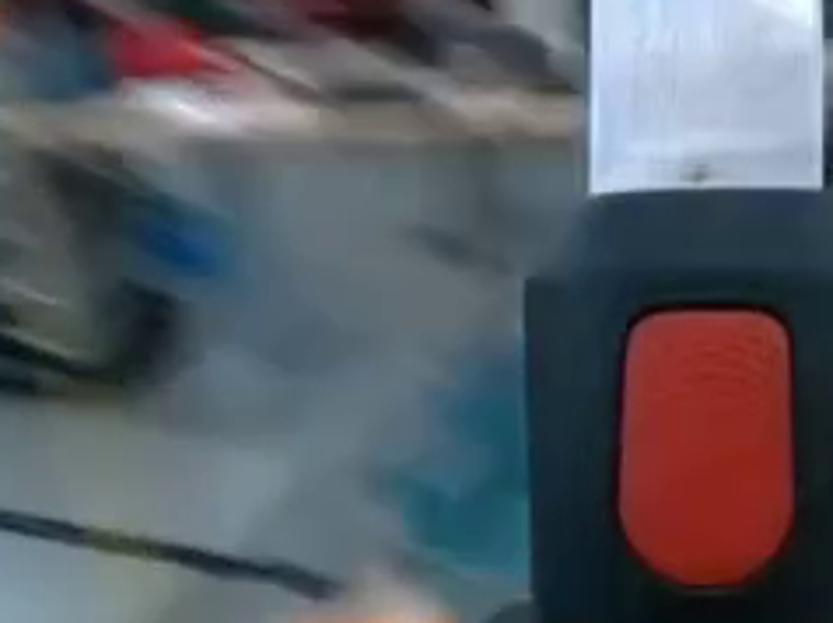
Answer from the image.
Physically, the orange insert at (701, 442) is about 0.02 metres in length.
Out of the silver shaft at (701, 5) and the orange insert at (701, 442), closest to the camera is the orange insert.
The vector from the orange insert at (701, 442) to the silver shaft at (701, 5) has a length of 0.05 metres.
